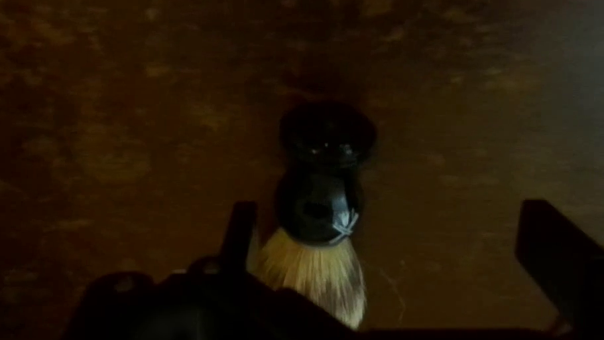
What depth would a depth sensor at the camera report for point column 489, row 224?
22.7 cm.
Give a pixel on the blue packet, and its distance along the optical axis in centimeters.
There isn't a blue packet in this view.
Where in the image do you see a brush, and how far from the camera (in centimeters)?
column 318, row 204, 18.4 cm
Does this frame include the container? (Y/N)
N.
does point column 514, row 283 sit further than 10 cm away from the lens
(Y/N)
Y.
